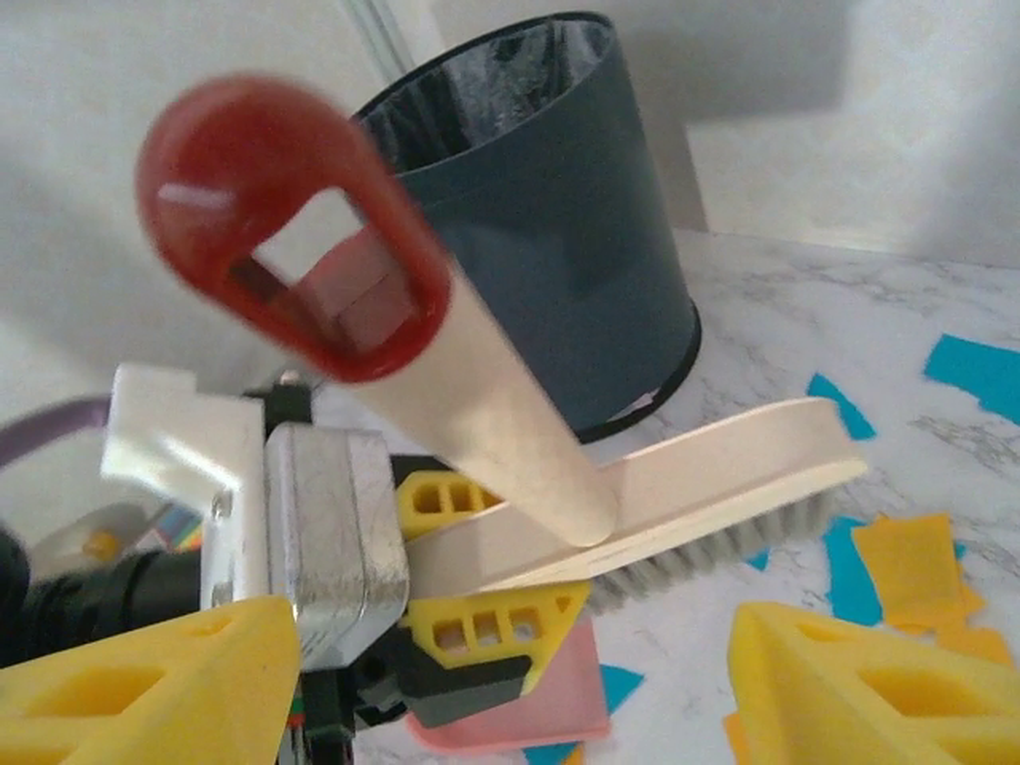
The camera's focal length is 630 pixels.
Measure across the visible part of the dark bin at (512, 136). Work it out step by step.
Actual span ≈ 32.6 cm
Edge pixels: (465, 44), (689, 367)
Span in pixels = √((689 - 465)² + (367 - 44)²) = 393 px
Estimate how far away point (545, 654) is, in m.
0.18
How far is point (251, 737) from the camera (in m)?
0.08
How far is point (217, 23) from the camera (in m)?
0.62
